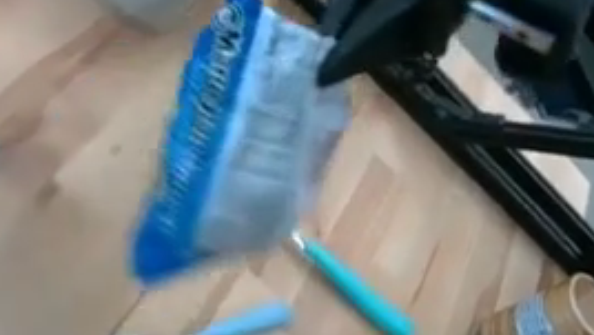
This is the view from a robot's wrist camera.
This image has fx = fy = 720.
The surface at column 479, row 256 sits 67 cm from the camera.
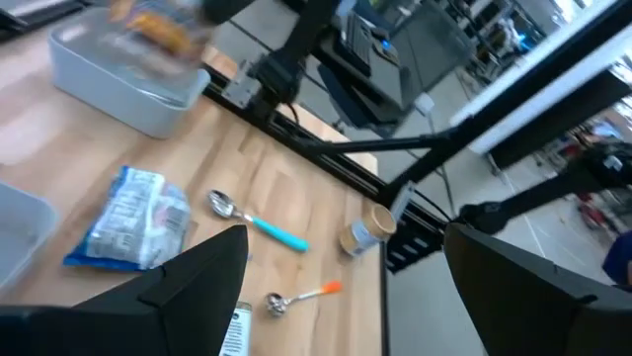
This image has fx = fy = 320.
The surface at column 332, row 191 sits 72 cm from the camera.
